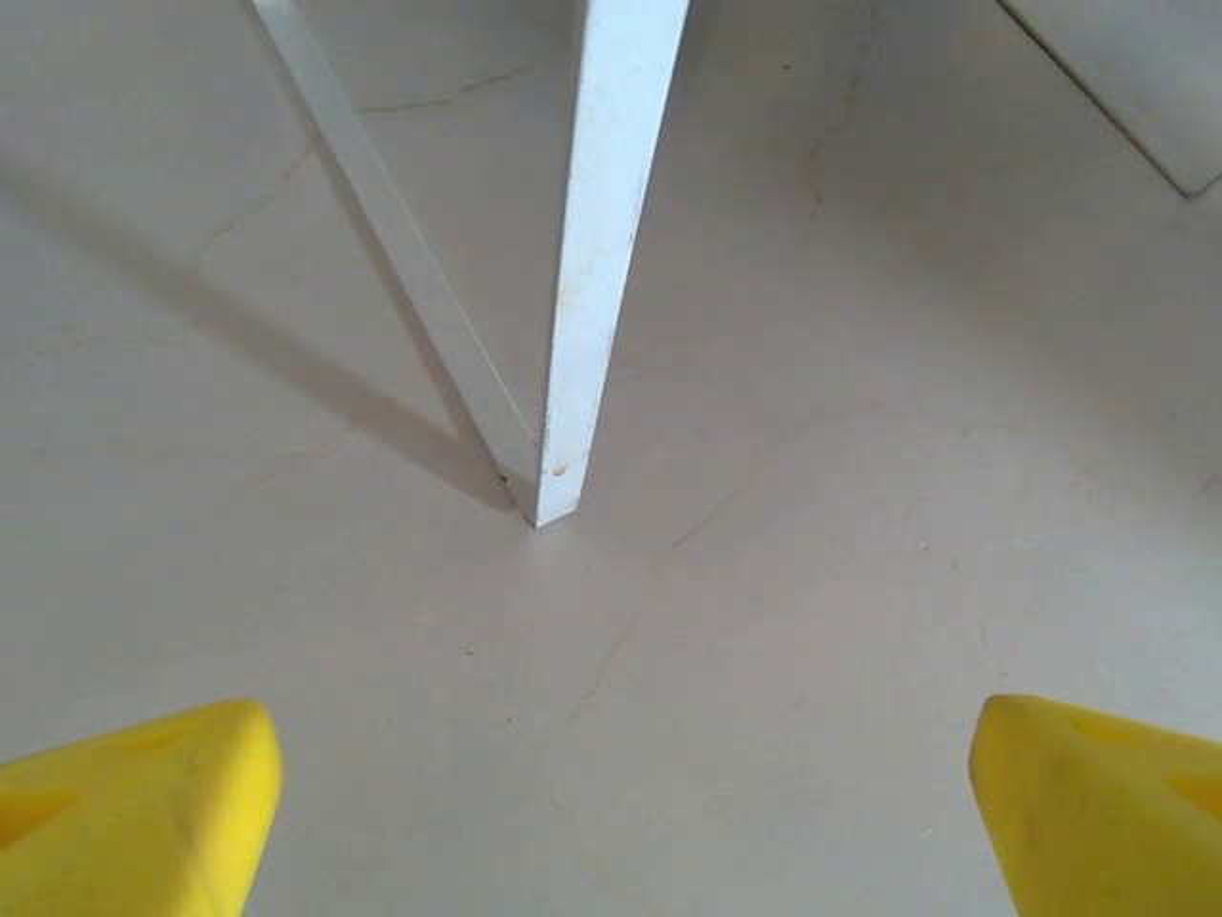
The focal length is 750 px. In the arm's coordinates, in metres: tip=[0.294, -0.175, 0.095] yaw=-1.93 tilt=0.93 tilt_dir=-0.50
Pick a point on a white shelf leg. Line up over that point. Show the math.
White shelf leg: pixel (602, 251)
Spot straight below the gripper: (557, 779)
Gap right in the image ≈ -0.006 m, after correcting for the viewing angle (in raw pixels, the point is right of the landing spot)
Gap up in the image ≈ 0.056 m
Image right, in the arm's axes = (cos(yaw), sin(yaw)) = (cos(-1.93), sin(-1.93)) = (-0.352, -0.936)
Image up, in the arm's axes = (-sin(yaw), cos(yaw)) = (0.936, -0.352)
Move = gap right × image right + gap up × image up = -0.006 × (-0.352, -0.936) + 0.056 × (0.936, -0.352) = (0.055, -0.014) m
Target = tip + move = (0.294, -0.175) + (0.055, -0.014) = (0.349, -0.189) m
Distance to move = √(0.055² + (-0.014)²) = 0.057 m
Lined up to begin with (within 0.02 m)? 0.057 ≥ 0.02, so no
